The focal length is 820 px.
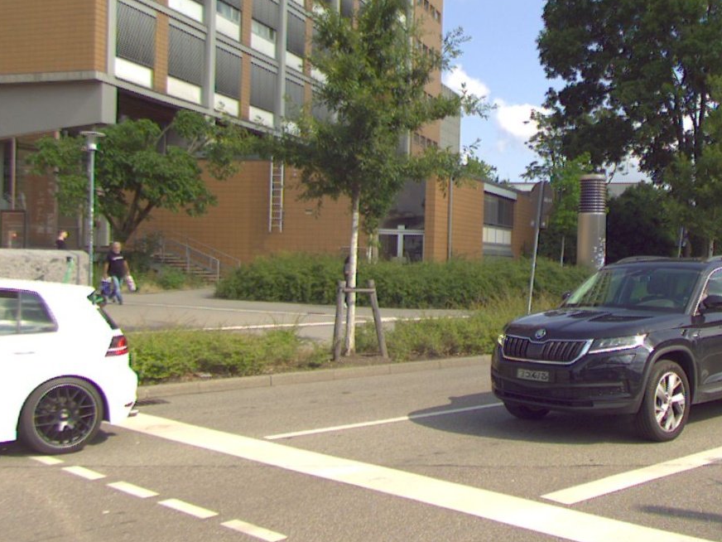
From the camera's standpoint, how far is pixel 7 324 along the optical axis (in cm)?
687

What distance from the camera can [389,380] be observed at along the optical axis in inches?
440

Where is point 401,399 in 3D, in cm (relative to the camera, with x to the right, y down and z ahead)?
(50, 145, 965)

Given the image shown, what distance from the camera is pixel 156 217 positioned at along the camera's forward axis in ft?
116

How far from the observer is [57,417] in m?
7.54

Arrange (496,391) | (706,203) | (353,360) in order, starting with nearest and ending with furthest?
(496,391), (353,360), (706,203)

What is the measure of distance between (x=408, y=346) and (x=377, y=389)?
3.50m

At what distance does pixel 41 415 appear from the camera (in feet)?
22.4

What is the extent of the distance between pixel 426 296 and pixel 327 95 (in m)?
12.7

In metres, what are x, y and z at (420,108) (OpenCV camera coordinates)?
(0.95, -2.43, 12.79)

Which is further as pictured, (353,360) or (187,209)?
(187,209)

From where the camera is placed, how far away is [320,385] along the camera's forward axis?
10.8m

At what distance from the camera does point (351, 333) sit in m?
13.2

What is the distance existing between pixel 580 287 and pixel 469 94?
5107mm

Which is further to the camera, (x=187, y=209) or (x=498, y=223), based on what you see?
(x=498, y=223)

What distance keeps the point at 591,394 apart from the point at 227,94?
119 ft

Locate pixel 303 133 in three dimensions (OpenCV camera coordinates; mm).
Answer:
(-782, -1856, 11684)

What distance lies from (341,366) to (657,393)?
553 centimetres

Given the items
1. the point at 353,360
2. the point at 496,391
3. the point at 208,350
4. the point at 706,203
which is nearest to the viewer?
the point at 496,391

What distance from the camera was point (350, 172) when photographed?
1243 centimetres

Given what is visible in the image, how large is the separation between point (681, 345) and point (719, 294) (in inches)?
32.0

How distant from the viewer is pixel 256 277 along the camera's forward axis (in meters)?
26.1

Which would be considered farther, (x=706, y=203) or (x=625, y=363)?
(x=706, y=203)
